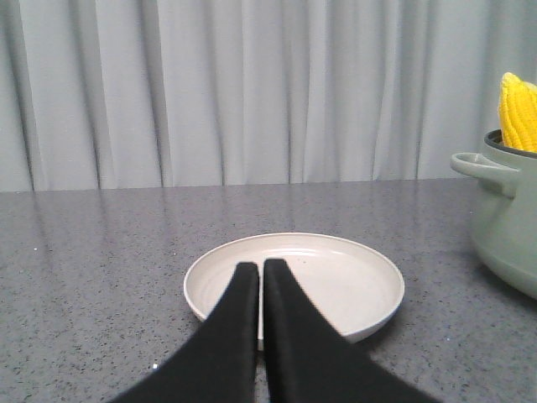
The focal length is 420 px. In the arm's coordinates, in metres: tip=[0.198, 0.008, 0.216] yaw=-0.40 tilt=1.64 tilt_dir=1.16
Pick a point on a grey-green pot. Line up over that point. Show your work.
Grey-green pot: pixel (504, 218)
Where the gripper would land: below the image
Error right in the image ≈ 0.213 m
Error up in the image ≈ 0.226 m
Image right, in the arm's axes = (cos(yaw), sin(yaw)) = (cos(-0.40), sin(-0.40)) = (0.921, -0.389)
Image up, in the arm's axes = (-sin(yaw), cos(yaw)) = (0.389, 0.921)
Move = error right · image right + error up · image up = 0.213 · (0.921, -0.389) + 0.226 · (0.389, 0.921) = (0.284, 0.125) m
Target = tip + move = (0.198, 0.008) + (0.284, 0.125) = (0.482, 0.133) m
Length of the move = √(0.284² + 0.125²) = 0.310 m
Lined up to begin with (within 0.02 m)? 0.310 ≥ 0.02, so no
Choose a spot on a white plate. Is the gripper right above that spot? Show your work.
White plate: pixel (351, 281)
Where the gripper would land: below the image
Error right in the image ≈ 0.089 m
Error up in the image ≈ 0.245 m
Image right, in the arm's axes = (cos(yaw), sin(yaw)) = (cos(-0.40), sin(-0.40)) = (0.921, -0.389)
Image up, in the arm's axes = (-sin(yaw), cos(yaw)) = (0.389, 0.921)
Move = error right · image right + error up · image up = 0.089 · (0.921, -0.389) + 0.245 · (0.389, 0.921) = (0.177, 0.191) m
Target = tip + move = (0.198, 0.008) + (0.177, 0.191) = (0.375, 0.199) m
Length of the move = √(0.177² + 0.191²) = 0.260 m
Lined up (within 0.02 m)? 0.260 ≥ 0.02, so no
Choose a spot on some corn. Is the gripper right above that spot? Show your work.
Corn: pixel (517, 108)
Where the gripper would land: below the image
Error right in the image ≈ 0.258 m
Error up in the image ≈ 0.304 m
Image right, in the arm's axes = (cos(yaw), sin(yaw)) = (cos(-0.40), sin(-0.40)) = (0.921, -0.389)
Image up, in the arm's axes = (-sin(yaw), cos(yaw)) = (0.389, 0.921)
Move = error right · image right + error up · image up = 0.258 · (0.921, -0.389) + 0.304 · (0.389, 0.921) = (0.356, 0.180) m
Target = tip + move = (0.198, 0.008) + (0.356, 0.180) = (0.554, 0.188) m
Length of the move = √(0.356² + 0.180²) = 0.399 m
Lined up (within 0.02 m)? 0.399 ≥ 0.02, so no
